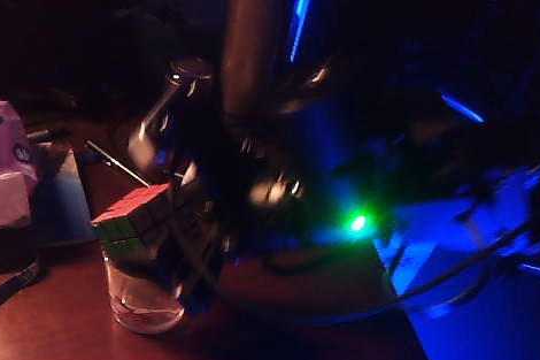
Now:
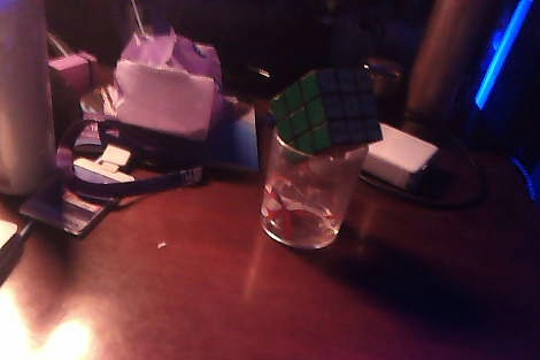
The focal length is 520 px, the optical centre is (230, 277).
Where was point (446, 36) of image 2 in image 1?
[246, 44]
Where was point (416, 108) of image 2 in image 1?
[233, 109]
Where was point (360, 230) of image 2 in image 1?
hidden
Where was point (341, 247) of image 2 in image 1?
[192, 318]
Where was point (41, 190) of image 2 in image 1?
out of view
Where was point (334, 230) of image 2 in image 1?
[181, 312]
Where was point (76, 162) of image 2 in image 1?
out of view
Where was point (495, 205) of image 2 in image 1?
hidden
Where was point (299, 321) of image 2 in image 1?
out of view
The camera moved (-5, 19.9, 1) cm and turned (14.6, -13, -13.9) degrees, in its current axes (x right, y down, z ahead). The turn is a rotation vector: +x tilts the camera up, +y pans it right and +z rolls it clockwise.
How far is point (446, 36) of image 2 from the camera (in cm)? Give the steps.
Match in image 1: (246, 44)
Lens distortion: small
Corrected for the turn = (246, 44) rotated by (-14.6, 13, 13.9) degrees = (400, 207)
Shift in y = 207 - 36 = 171 px
Pixels from centre = 207 - 277 = -70 px
Depth = (focal length · move down - pixels from centre · move ahead) / shift = (520 · 19.9 - (-70) · 1) / 171 = (10348 - (-70)) / 171 = 10418 / 171 = 60.9 cm
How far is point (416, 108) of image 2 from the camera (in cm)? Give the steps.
Match in image 1: (233, 109)
Lens distortion: small
Corrected for the turn = (233, 109) rotated by (-14.6, 13, 13.9) degrees = (374, 263)
Shift in y = 263 - 108 = 155 px
Pixels from centre = 263 - 277 = -14 px
Depth = (focal length · move down - pixels from centre · move ahead) / shift = (520 · 19.9 - (-14) · 1) / 155 = (10348 - (-14)) / 155 = 10362 / 155 = 66.9 cm
